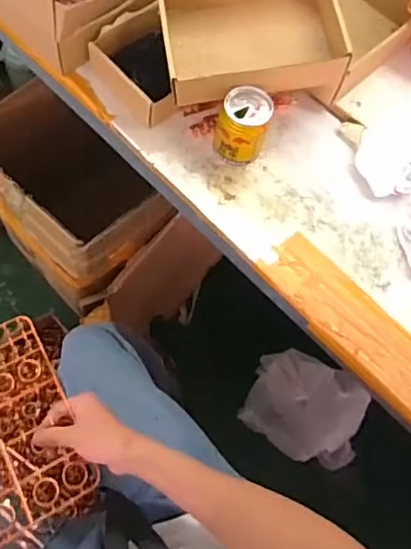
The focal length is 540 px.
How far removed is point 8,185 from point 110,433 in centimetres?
50.2

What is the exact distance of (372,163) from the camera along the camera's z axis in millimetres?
694

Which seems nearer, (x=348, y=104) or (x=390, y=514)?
(x=348, y=104)

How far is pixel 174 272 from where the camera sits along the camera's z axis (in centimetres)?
110.3

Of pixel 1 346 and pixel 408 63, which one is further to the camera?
pixel 408 63

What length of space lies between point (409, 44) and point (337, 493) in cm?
80.7

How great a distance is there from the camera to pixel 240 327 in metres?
1.22

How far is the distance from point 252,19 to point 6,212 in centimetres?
59.3

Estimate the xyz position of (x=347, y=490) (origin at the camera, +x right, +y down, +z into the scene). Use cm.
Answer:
(26.3, 39.9, 108.4)

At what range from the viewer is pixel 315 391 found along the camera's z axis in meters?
1.17

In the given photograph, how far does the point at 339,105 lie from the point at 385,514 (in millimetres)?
729

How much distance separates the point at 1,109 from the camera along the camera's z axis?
3.092 ft

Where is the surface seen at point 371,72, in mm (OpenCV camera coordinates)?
(239, -293, 770)

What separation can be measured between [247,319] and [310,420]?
0.785 ft

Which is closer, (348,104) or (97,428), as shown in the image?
(97,428)

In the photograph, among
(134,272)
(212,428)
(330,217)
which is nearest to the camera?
(330,217)

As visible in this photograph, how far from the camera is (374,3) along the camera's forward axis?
30.34 inches

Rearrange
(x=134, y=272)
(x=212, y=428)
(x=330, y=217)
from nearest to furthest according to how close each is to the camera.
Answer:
(x=330, y=217) → (x=134, y=272) → (x=212, y=428)

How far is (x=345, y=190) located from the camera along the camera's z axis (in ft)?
2.29

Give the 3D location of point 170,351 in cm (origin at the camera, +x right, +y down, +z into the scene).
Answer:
(-8.3, 17.1, 124.6)

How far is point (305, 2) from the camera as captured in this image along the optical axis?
0.68 meters

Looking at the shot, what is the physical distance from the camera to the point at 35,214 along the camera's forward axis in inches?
35.65

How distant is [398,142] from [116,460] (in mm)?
523
